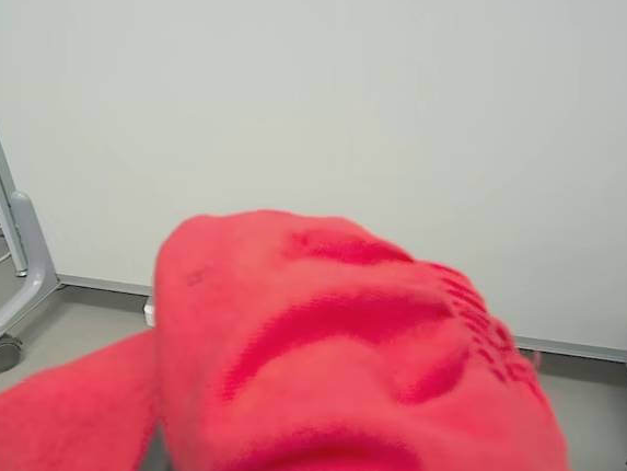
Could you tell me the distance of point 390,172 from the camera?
2.271 ft

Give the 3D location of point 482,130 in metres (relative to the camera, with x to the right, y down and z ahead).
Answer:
(0.189, -0.118, 0.642)

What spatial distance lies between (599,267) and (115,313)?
0.769 metres

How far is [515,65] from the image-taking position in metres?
0.601

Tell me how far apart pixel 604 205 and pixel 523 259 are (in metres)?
0.109

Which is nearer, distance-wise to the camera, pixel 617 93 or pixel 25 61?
pixel 617 93

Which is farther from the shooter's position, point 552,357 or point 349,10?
point 552,357

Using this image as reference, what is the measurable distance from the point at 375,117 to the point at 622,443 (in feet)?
1.705

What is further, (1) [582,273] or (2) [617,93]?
(1) [582,273]

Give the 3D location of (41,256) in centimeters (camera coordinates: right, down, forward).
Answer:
(-48.6, 3.6, 90.3)

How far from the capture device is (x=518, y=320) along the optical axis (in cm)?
75.2

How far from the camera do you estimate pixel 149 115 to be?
73.1 centimetres

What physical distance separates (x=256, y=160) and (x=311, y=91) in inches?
4.75

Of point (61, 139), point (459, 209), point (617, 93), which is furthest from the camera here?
point (61, 139)

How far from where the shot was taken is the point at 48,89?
0.749m

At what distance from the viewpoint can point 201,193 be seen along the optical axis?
77.3cm

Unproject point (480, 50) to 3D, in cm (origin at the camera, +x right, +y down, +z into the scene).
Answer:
(17.4, -19.4, 60.2)

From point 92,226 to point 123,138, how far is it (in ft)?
0.595

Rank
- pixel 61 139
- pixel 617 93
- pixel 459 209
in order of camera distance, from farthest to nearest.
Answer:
pixel 61 139 > pixel 459 209 > pixel 617 93

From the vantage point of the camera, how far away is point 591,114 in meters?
0.609

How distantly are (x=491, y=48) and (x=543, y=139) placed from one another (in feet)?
0.385

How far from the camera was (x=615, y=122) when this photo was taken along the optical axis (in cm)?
60.7

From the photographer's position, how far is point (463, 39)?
60.1 cm
